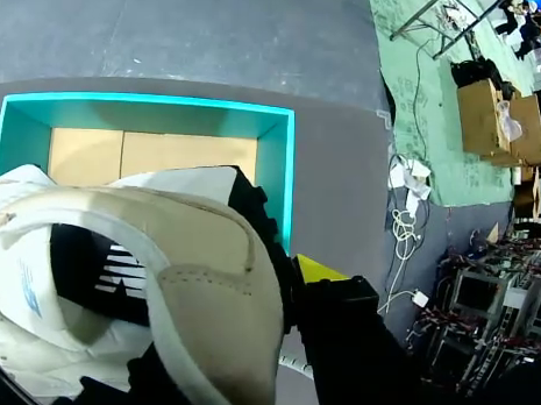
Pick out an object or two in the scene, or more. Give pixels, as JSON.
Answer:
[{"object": "shoe", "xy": [164, 250]}]

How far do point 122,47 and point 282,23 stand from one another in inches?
36.09

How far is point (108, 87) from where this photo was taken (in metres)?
0.306

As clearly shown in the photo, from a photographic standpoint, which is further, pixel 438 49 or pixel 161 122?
pixel 438 49

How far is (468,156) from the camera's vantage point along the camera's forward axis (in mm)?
1729

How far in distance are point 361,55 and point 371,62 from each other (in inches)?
3.57

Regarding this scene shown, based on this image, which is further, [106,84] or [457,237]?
[457,237]

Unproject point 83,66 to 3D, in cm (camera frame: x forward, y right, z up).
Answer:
(86.2, -99.2, 65.8)

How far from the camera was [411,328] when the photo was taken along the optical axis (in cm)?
164.6

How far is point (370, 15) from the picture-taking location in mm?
1337

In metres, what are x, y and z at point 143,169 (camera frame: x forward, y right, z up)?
(0.331, -0.189, 0.044)

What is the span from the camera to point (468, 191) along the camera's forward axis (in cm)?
175.2

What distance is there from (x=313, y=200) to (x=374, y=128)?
0.655 feet

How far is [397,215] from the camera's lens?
4.655ft

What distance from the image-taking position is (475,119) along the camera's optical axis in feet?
5.015

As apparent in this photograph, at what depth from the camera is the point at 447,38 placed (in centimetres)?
154.5

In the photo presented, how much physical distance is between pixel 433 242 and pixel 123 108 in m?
2.040

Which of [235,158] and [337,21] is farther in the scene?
[337,21]
